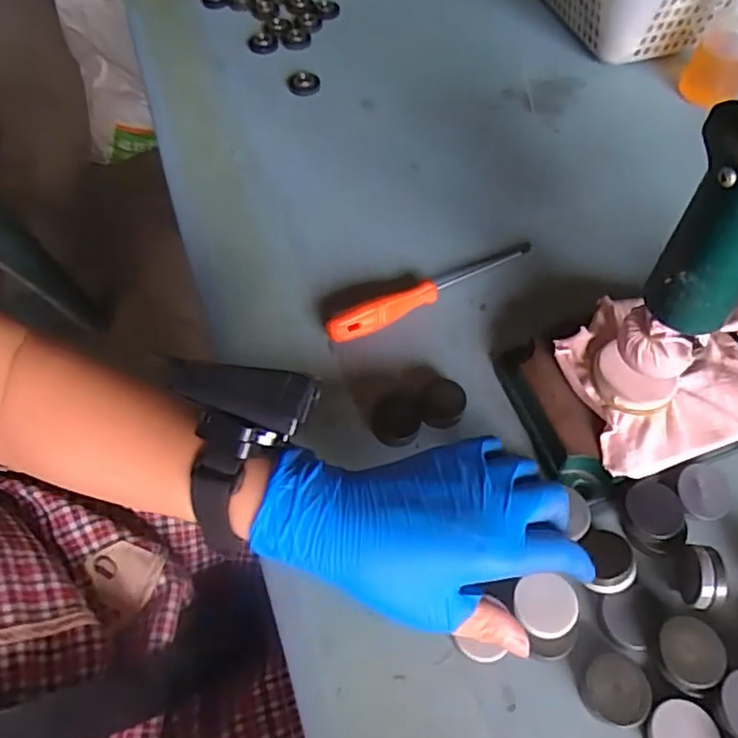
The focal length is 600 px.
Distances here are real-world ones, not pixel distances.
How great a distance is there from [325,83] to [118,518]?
47.8 centimetres

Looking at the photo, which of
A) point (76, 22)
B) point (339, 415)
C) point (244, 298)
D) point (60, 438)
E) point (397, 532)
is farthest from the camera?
point (76, 22)

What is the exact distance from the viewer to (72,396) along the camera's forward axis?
0.334 m

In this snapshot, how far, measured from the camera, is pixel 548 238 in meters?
0.502

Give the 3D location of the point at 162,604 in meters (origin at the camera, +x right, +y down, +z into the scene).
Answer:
(-0.132, 0.150, 0.397)

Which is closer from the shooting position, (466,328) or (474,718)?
(474,718)

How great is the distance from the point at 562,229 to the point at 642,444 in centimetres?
22.0

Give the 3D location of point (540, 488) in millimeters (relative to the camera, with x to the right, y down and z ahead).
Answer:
(91, 63, 324)

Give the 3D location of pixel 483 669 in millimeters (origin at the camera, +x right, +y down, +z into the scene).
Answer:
(63, 162, 339)

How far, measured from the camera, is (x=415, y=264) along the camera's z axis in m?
0.493

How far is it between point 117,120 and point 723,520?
5.753 feet

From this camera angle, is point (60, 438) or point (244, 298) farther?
point (244, 298)

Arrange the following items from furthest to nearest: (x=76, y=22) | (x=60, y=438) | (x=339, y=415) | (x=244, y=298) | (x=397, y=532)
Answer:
(x=76, y=22) → (x=244, y=298) → (x=339, y=415) → (x=60, y=438) → (x=397, y=532)

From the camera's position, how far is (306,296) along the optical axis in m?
0.484

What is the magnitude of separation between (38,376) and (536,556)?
28.1 centimetres

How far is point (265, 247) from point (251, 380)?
0.236 m

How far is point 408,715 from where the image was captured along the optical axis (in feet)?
1.080

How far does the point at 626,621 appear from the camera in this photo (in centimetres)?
34.0

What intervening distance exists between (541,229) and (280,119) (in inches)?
11.54

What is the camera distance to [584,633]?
34.4cm

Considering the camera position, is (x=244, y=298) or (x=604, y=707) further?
(x=244, y=298)

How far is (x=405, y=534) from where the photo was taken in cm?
30.1

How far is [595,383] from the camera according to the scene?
0.382 metres
